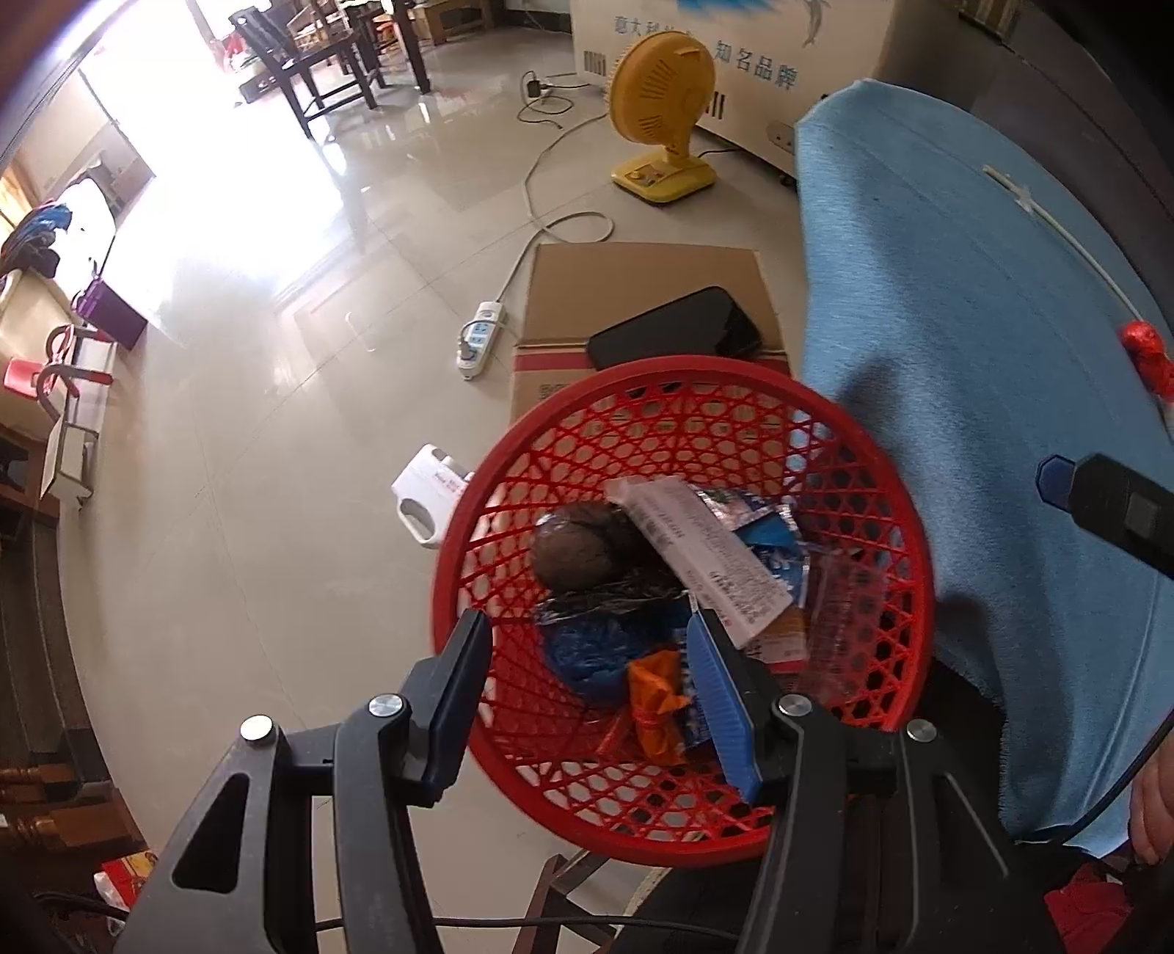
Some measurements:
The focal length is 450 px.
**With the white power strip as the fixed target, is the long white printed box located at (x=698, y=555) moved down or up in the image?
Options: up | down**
up

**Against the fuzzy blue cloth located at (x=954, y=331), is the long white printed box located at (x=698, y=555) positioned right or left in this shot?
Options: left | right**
left

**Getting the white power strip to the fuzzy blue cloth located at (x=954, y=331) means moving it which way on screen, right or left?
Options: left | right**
right

